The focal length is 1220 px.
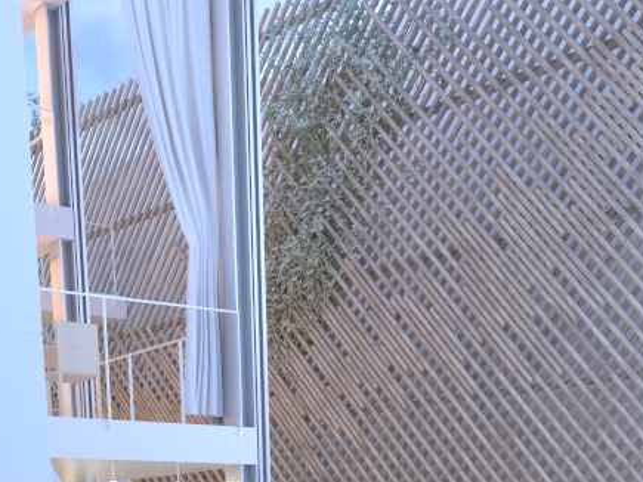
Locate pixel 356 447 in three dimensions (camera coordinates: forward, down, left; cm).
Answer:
(782, 117, -21)

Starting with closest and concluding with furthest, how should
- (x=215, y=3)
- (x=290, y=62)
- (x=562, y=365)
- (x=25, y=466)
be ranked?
1. (x=25, y=466)
2. (x=215, y=3)
3. (x=562, y=365)
4. (x=290, y=62)

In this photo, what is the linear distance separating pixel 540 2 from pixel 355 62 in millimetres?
1283

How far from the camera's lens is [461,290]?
7.38 metres

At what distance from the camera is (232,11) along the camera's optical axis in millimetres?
6320

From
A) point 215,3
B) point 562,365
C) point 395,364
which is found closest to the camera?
point 215,3

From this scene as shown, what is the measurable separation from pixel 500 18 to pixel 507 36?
9cm

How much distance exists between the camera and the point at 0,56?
3.46m

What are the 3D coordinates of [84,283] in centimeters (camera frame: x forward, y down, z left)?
(760, 23, 135)

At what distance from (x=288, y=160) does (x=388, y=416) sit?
5.98 feet

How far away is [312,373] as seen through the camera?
8.23m

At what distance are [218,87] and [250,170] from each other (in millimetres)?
365

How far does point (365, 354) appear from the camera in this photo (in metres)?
7.88

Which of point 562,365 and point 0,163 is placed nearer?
point 0,163

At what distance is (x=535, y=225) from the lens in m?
7.04

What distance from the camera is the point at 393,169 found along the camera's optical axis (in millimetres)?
7914

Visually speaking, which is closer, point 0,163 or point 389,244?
point 0,163

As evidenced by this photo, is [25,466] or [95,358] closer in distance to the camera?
[25,466]

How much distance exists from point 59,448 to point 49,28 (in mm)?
3200

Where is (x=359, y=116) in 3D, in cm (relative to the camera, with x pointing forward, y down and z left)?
(829, -66, -23)

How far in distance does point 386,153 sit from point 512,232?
119 cm

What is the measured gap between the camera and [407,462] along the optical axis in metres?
7.49

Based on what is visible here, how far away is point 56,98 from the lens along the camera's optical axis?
7834mm
